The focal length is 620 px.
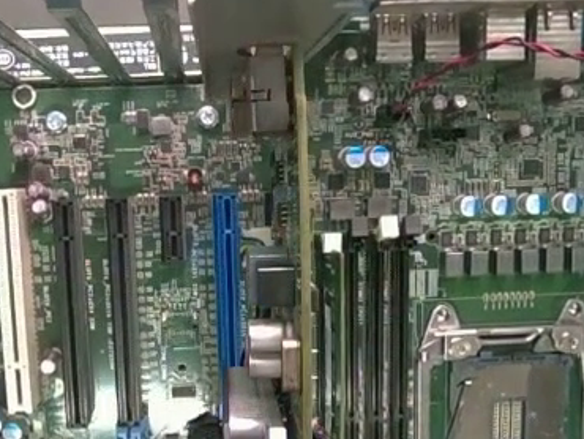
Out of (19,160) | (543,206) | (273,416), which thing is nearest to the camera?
(273,416)

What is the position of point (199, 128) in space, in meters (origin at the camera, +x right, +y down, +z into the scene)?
(-0.036, -0.035, 0.240)

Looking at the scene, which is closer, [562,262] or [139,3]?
[139,3]

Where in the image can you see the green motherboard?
[146, 161]

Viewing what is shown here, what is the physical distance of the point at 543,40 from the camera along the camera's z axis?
227mm

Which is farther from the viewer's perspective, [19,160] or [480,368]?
[480,368]

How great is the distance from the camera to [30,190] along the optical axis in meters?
0.22

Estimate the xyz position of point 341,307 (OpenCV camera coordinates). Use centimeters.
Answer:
(1.9, 3.5, 24.9)

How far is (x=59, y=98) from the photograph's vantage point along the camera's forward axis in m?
0.23

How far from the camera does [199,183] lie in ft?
0.79

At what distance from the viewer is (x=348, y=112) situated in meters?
0.25

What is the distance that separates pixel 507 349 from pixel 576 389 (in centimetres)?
3.6

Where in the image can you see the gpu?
(302,255)

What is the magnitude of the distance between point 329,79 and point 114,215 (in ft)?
0.32

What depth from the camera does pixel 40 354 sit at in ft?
0.77

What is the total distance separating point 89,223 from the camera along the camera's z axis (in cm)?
23.6

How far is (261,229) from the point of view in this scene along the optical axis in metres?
0.24

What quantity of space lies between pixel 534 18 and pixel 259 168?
0.11 m

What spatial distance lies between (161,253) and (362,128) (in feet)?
0.30

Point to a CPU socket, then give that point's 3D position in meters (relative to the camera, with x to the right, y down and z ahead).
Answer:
(507, 416), at (0.089, 0.082, 0.266)
